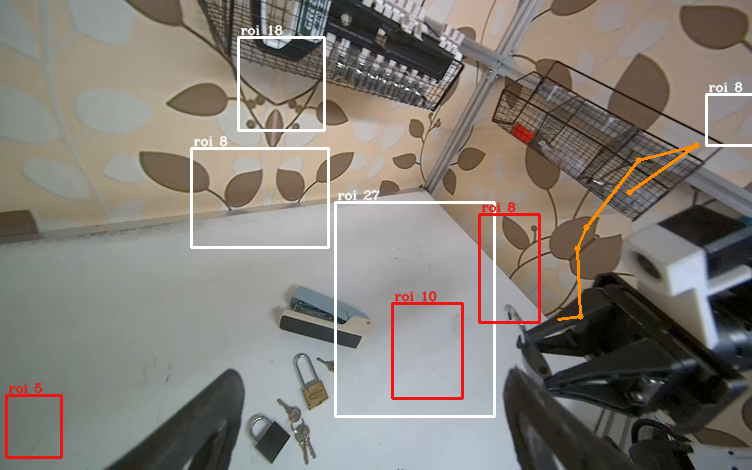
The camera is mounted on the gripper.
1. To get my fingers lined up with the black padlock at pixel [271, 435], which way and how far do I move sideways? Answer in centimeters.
left: 13.0
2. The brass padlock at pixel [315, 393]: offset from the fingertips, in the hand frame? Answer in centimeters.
left: 8.5 / down: 27.6 / forward: 18.4
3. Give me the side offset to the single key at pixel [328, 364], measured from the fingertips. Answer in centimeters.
left: 7.1
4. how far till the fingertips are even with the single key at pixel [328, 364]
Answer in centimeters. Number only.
23.2
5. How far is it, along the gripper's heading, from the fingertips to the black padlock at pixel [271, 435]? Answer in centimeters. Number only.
13.1
